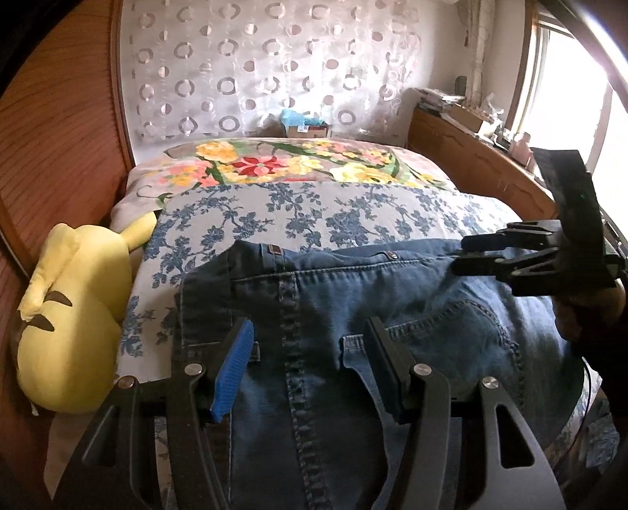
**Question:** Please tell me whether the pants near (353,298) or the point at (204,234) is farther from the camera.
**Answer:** the point at (204,234)

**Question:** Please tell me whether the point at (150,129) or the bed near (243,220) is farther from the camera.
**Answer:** the point at (150,129)

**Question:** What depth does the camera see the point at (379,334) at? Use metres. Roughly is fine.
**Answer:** about 0.10m

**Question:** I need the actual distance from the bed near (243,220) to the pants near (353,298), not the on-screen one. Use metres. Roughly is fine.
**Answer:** about 0.16m

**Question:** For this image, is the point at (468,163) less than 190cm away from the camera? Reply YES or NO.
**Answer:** YES

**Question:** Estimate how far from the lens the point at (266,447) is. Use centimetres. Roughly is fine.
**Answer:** about 11cm

